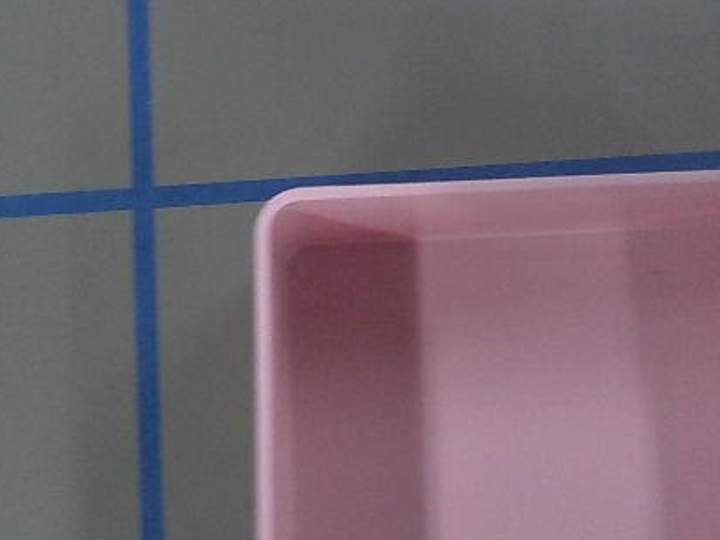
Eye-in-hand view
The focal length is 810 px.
the point at (400, 44) range from camera (meters): 0.384
the point at (631, 60) / the point at (484, 100) distance (meters): 0.075
the point at (484, 100) range from camera (meters): 0.387
the point at (521, 191) depth from viewpoint (meters): 0.283
range the point at (521, 191) to the point at (135, 274) (meters): 0.180
